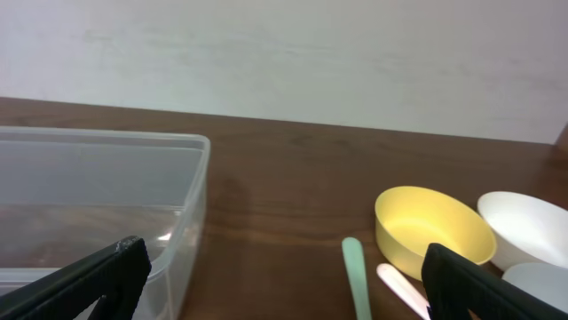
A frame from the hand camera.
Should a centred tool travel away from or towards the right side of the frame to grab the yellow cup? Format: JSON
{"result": "towards"}

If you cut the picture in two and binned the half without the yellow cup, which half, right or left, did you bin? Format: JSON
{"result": "left"}

